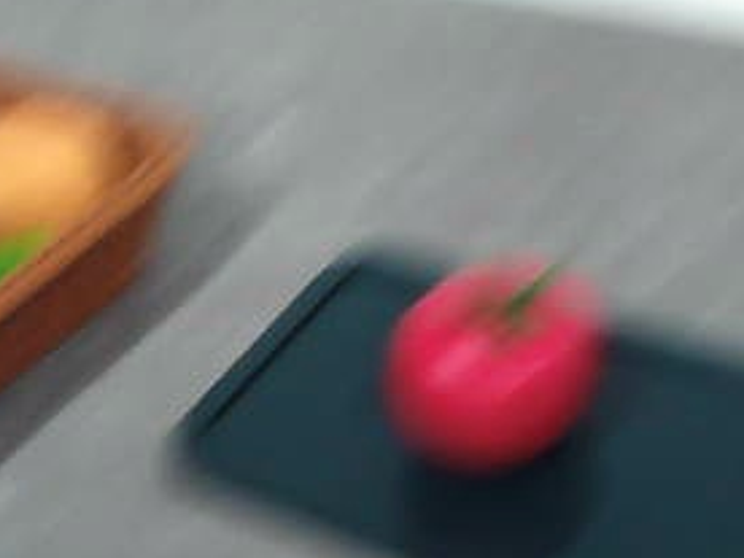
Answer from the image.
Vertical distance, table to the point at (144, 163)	6.2 cm
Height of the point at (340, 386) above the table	0.0 cm
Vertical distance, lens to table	37.7 cm
